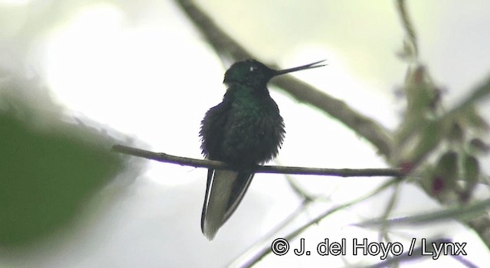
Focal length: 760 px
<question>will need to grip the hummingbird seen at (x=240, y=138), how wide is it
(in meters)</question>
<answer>about 0.044 meters</answer>
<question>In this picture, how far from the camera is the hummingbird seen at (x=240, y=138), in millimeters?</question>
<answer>about 424 millimeters</answer>
